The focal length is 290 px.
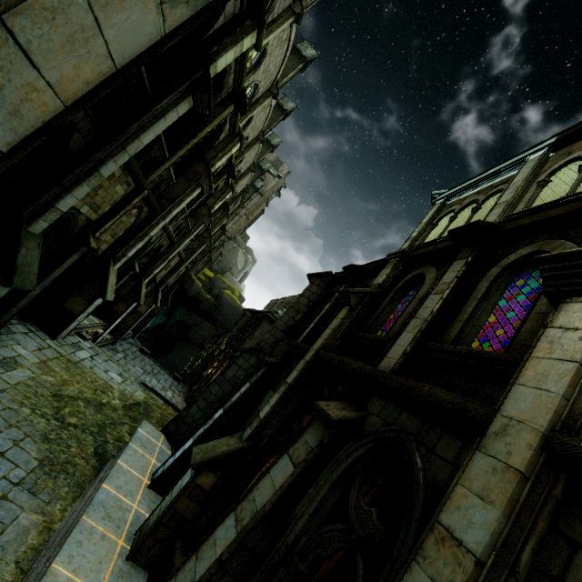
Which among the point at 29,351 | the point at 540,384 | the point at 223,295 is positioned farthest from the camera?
the point at 223,295

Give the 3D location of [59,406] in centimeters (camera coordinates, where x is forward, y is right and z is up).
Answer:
(845, -672, -334)

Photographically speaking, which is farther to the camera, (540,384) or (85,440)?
(85,440)

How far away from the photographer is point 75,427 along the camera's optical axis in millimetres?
8195

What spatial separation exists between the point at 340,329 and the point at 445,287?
2685 millimetres

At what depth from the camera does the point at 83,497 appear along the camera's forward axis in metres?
6.42

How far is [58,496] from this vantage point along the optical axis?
6.08 meters

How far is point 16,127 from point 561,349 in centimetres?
480

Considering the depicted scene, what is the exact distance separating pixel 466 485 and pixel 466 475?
79mm

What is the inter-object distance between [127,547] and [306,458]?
4851 millimetres

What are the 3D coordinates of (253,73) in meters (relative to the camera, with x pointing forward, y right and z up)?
(17.86, -2.32, 13.37)

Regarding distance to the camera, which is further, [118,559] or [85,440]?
[85,440]

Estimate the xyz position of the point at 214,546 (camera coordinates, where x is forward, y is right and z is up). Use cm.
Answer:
(398, -105, -349)

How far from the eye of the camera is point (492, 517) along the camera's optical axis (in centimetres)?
208

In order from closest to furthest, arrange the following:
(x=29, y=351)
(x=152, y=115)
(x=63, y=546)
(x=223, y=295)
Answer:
(x=63, y=546), (x=152, y=115), (x=29, y=351), (x=223, y=295)

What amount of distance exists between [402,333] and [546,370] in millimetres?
2681

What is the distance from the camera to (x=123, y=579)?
5.25 m

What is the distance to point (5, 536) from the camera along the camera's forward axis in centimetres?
478

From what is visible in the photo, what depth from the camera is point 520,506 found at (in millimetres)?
2070

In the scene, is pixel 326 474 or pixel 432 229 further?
pixel 432 229

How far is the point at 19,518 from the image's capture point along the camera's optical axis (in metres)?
5.15

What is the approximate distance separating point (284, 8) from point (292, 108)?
13.0 meters

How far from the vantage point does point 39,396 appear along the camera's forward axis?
8266 millimetres
